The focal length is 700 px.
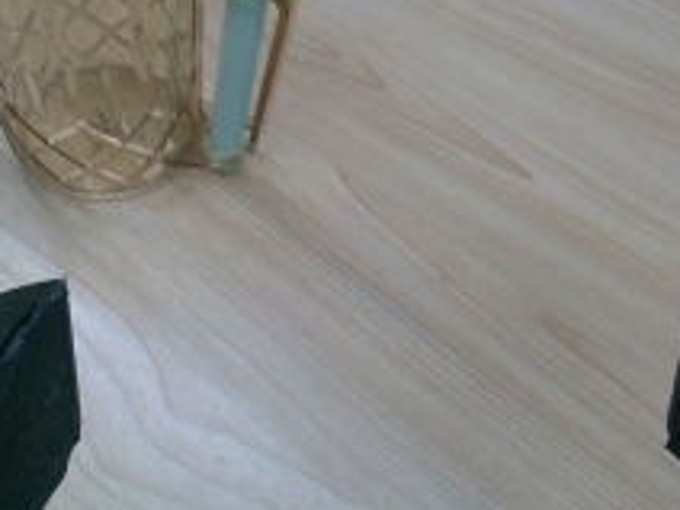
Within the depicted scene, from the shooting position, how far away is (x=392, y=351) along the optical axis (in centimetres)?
22.8

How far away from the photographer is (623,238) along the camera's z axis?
267 mm

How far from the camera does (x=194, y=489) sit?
0.20 meters

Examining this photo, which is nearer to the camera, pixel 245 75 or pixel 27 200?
pixel 245 75

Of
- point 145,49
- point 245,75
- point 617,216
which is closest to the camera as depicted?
point 145,49

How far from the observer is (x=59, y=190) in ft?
0.80

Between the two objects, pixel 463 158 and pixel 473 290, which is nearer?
pixel 473 290

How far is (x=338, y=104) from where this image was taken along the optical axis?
0.29 meters

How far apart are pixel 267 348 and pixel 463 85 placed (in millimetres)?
152

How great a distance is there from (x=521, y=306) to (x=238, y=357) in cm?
9.9

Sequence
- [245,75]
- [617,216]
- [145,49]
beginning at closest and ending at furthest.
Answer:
[145,49] < [245,75] < [617,216]

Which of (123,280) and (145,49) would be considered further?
(123,280)

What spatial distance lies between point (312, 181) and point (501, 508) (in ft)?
0.43

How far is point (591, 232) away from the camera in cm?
26.6

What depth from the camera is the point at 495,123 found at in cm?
29.3

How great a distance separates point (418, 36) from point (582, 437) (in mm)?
188

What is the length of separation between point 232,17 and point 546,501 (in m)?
0.17

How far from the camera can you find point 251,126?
0.24 m

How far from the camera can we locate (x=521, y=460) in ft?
0.70

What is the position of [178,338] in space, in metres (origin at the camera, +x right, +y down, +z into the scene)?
(-0.052, 0.027, 0.220)

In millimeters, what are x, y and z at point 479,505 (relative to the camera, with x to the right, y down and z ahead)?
(40, 73, 203)

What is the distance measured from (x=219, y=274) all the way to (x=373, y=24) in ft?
0.49

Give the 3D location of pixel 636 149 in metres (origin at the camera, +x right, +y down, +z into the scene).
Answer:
(0.123, -0.044, 0.294)
